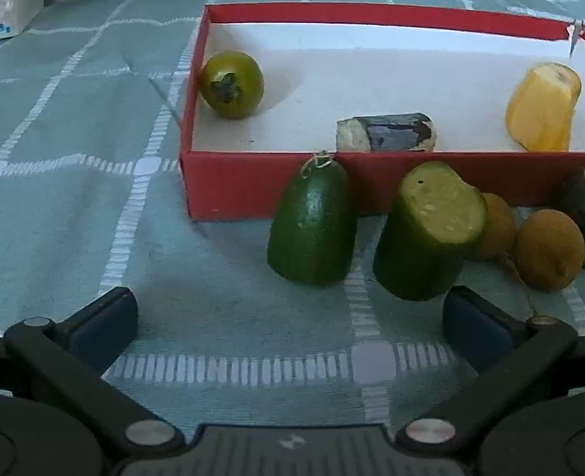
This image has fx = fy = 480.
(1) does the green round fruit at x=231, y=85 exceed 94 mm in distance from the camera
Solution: yes
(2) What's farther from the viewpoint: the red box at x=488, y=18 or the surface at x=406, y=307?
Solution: the red box at x=488, y=18
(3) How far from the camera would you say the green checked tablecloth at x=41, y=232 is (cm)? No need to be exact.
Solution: about 19 cm
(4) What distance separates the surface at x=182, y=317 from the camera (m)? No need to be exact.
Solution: about 0.16 m
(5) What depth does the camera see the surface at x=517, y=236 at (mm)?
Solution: about 172 mm
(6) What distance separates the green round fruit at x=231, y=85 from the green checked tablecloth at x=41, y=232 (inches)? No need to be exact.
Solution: about 5 in
